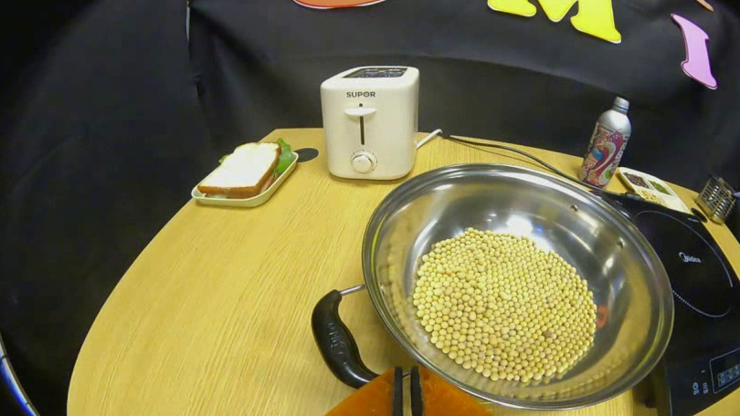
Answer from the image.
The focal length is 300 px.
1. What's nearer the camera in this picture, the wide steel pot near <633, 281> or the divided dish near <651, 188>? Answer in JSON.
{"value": "wide steel pot"}
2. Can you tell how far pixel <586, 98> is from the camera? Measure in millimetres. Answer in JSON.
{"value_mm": 537}
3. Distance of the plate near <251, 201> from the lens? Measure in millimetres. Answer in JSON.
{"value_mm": 360}
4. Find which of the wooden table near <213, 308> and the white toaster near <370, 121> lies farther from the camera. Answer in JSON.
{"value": "white toaster"}
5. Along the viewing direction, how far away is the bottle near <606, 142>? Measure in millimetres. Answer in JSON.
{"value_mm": 351}
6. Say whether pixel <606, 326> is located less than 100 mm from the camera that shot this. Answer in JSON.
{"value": false}
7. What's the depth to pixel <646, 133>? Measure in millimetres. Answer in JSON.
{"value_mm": 515}
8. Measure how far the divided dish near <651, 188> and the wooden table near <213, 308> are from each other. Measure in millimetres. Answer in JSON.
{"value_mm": 742}
